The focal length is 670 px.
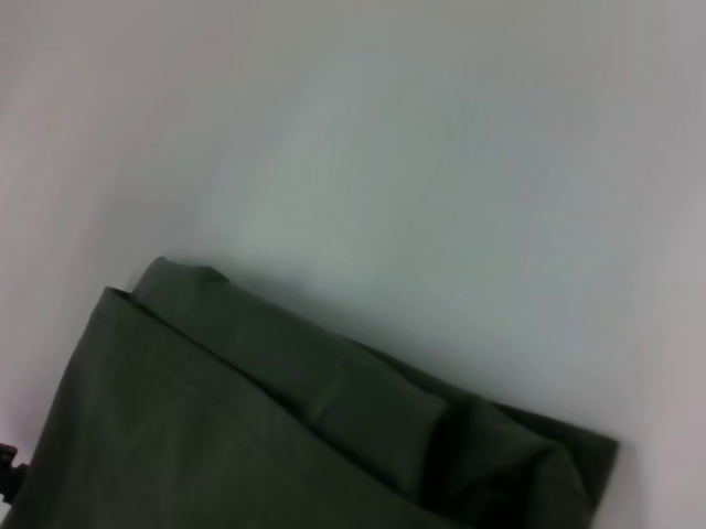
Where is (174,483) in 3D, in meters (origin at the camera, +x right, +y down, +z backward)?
(-0.085, 0.099, -0.309)

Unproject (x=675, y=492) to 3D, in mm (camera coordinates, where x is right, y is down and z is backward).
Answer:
(99, 71, -213)

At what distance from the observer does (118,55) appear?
463 mm

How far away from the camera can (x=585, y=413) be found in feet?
0.769

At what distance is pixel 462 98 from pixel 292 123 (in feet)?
0.311

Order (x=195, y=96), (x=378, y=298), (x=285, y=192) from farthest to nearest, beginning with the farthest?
(x=195, y=96), (x=285, y=192), (x=378, y=298)

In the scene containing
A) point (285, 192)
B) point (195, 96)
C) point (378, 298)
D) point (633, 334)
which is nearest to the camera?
point (633, 334)

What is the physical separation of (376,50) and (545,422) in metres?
0.207

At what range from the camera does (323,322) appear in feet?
0.989

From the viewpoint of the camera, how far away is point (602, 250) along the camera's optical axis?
253 mm

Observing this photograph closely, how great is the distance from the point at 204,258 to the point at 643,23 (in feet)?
0.757

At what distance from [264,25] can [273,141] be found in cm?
8.4

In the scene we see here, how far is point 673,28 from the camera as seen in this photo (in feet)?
0.897

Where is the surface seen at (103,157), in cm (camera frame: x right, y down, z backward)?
(-16.3, -7.0, -42.7)

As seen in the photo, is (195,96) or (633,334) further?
(195,96)

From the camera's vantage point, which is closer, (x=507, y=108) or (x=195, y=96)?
(x=507, y=108)

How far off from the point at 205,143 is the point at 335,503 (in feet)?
0.697

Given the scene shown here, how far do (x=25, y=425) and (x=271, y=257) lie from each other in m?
0.171

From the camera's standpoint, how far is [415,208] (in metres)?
0.300

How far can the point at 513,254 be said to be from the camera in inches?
10.61

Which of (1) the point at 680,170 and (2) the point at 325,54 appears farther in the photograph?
(2) the point at 325,54

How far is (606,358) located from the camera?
0.778 feet

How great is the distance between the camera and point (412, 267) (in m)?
0.290
